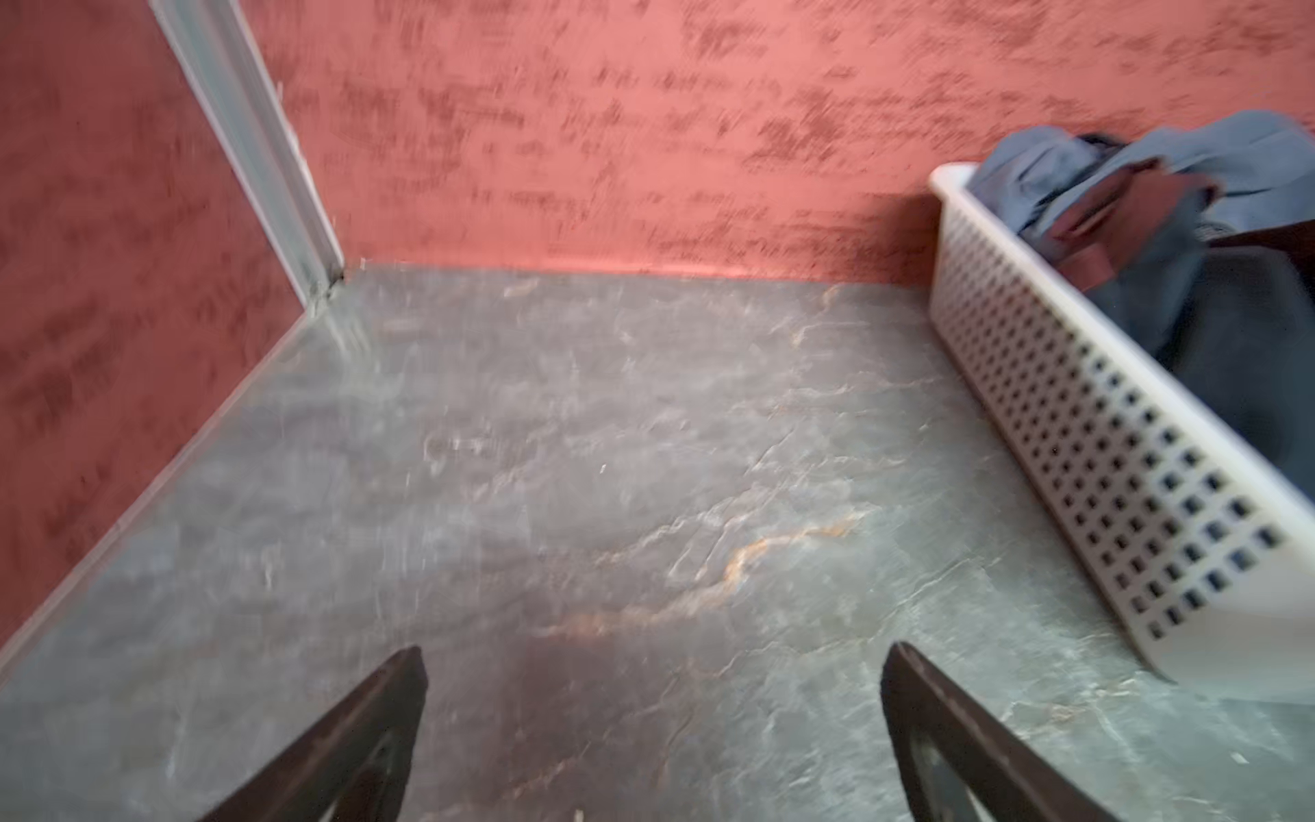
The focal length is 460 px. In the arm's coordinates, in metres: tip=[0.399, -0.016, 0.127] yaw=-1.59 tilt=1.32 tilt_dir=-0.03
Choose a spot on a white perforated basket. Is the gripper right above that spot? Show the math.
White perforated basket: at (1189, 526)
Spot straight below the gripper: (643, 796)
Offset right in the picture ≈ 0.206 m
Offset up in the picture ≈ 0.065 m
Picture right, in the arm's axes = (cos(yaw), sin(yaw)) = (cos(-1.59), sin(-1.59)) = (-0.019, -1.000)
Picture up, in the arm's axes = (-sin(yaw), cos(yaw)) = (1.000, -0.019)
Move = offset right × picture right + offset up × picture up = 0.206 × (-0.019, -1.000) + 0.065 × (1.000, -0.019) = (0.061, -0.207) m
New position = tip + move = (0.399, -0.016) + (0.061, -0.207) = (0.460, -0.223) m
Length of the move = √(0.061² + (-0.207)²) = 0.216 m
Lined up (within 0.02 m)? 0.216 ≥ 0.02, so no
